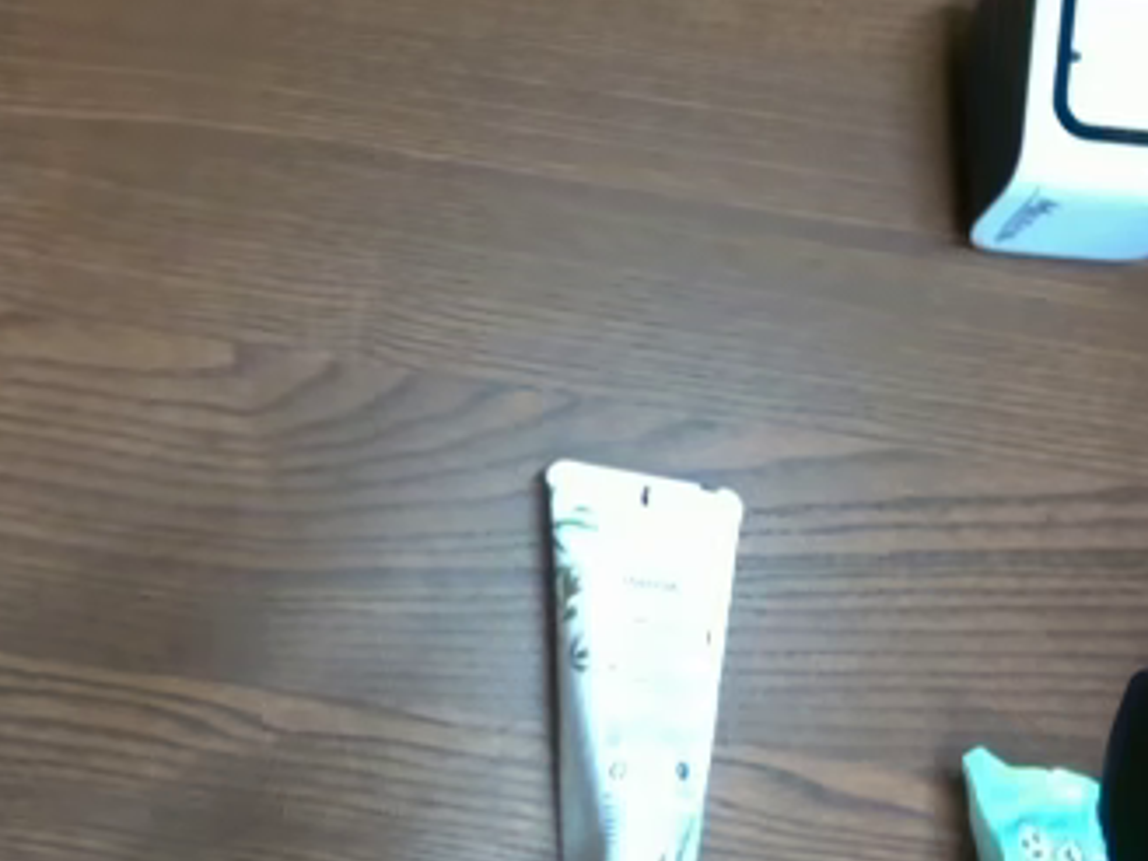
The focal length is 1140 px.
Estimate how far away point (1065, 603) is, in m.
0.439
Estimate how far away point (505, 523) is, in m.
0.426
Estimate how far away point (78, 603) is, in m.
0.402
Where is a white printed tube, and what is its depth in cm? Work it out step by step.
Pixel: (645, 526)
Opposite edges: (561, 710), (715, 710)
Size in the image = 715 − 561 = 154 px
True size ≈ 5.3 cm
Distance = focal length × true size / size in the image = 1140 × 5.3 / 154 = 39.2 cm
